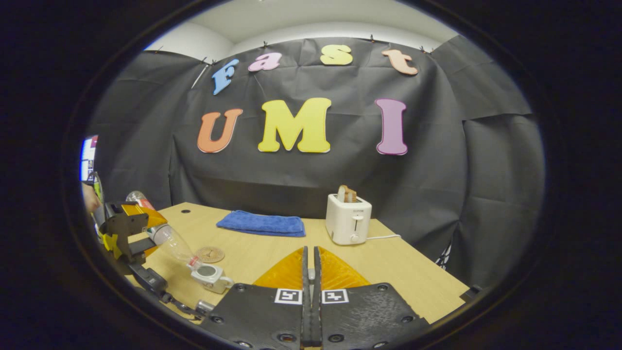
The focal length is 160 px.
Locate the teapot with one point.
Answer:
(211, 276)

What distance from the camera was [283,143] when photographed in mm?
743

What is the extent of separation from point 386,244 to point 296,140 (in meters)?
0.635

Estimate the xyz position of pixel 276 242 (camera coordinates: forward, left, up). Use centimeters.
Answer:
(54.2, 11.5, -21.6)

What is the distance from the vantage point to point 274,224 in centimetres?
67.6

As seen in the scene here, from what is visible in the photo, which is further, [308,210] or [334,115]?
[308,210]

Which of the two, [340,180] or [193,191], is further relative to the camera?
[193,191]

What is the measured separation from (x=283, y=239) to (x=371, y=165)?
504mm

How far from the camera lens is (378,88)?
22.51 inches

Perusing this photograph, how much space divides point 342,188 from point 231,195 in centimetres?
62.0

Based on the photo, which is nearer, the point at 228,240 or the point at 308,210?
the point at 228,240

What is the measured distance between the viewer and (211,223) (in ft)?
2.124

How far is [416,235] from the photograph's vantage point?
61.9cm

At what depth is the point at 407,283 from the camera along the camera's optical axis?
0.885 feet

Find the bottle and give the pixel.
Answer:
(172,243)

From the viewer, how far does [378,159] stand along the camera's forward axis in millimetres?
645

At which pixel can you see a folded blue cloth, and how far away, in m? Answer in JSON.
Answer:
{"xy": [262, 223], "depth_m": 0.677}

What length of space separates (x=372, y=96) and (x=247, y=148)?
2.308 ft

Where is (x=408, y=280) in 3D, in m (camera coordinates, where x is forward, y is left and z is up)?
(0.278, -0.251, -0.259)

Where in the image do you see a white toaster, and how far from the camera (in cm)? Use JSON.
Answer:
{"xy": [348, 218], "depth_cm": 49.4}

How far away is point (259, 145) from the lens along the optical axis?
0.775 m

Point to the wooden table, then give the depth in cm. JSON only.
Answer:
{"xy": [398, 272], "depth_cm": 32.4}
